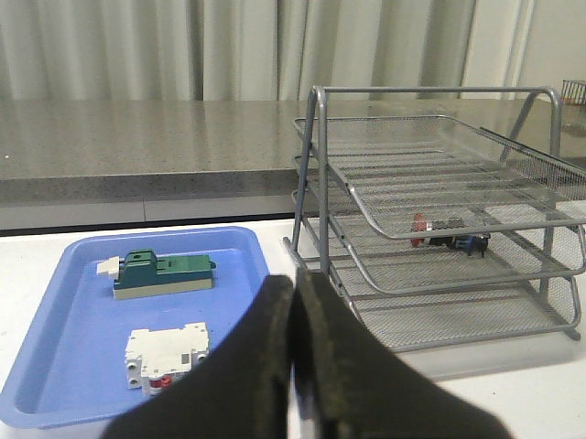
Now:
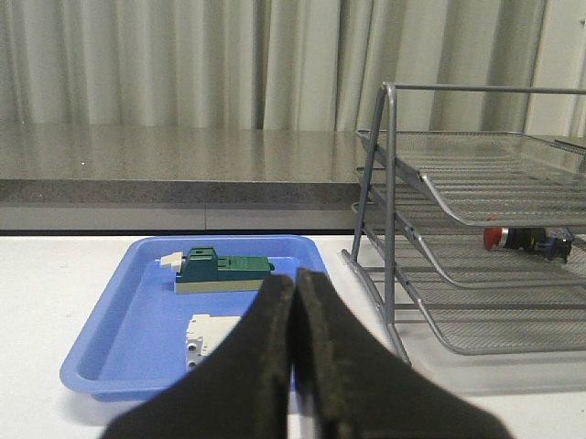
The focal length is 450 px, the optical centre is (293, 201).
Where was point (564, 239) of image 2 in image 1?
[482, 236]
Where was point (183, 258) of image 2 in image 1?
[121, 263]
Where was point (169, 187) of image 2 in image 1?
[103, 181]
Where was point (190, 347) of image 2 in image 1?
[131, 367]
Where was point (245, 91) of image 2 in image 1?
[182, 60]
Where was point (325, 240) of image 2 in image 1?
[266, 226]
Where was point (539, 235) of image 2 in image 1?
[459, 233]
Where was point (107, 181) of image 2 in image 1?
[34, 179]
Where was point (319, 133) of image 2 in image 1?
[261, 103]
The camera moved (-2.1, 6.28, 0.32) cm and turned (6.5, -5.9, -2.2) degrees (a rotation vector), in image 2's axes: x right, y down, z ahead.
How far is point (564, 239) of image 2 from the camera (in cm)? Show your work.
Match in image 1: (482, 236)
Lens distortion: small
Without the rotation = (482, 236) rotated by (-6.5, 5.9, 2.2) degrees = (540, 300)
Shift in y = 300 - 239 = 61 px
Pixels from centre = 300 - 201 = 99 px
Depth = (focal length * move down - pixels from centre * move ahead) / shift = (450 * 6.28 - 99 * 0.32) / 61 = (2826 - 31.68) / 61 = 2794.32 / 61 = 45.8 cm
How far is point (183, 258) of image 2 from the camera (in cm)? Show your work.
Match in image 1: (121, 263)
Lens distortion: small
Without the rotation = (121, 263) rotated by (-6.5, 5.9, 2.2) degrees = (166, 307)
Shift in y = 307 - 258 = 49 px
Pixels from centre = 307 - 201 = 106 px
Depth = (focal length * move down - pixels from centre * move ahead) / shift = (450 * 6.28 - 106 * 0.32) / 49 = (2826 - 33.92) / 49 = 2792.08 / 49 = 57.0 cm
